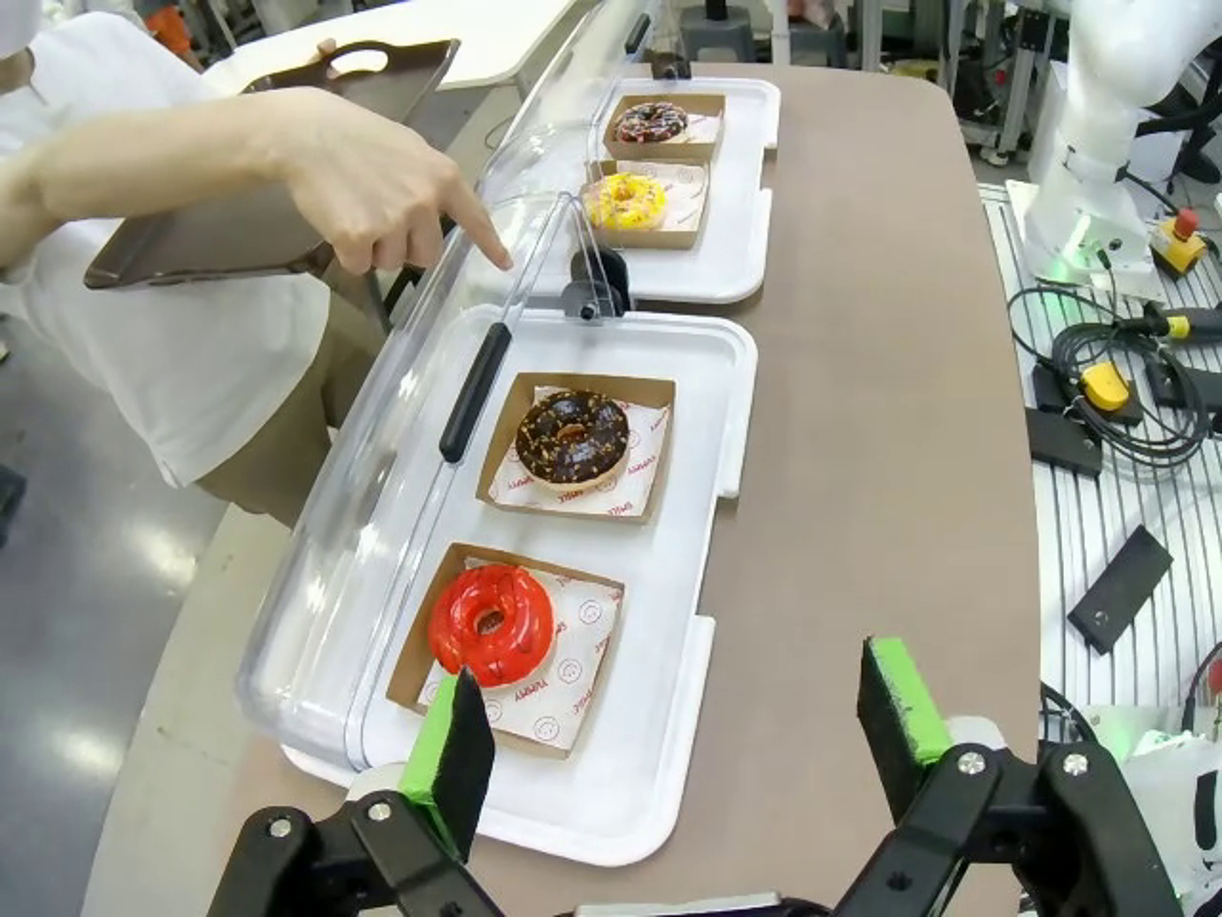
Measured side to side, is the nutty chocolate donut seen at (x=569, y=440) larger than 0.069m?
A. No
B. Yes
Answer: B. Yes
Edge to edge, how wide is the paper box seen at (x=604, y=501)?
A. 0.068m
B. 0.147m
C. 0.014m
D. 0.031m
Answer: B. 0.147m
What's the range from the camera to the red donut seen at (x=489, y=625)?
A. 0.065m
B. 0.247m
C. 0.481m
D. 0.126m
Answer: C. 0.481m
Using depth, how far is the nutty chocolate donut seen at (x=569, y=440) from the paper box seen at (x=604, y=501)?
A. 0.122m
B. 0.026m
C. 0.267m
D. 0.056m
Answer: D. 0.056m
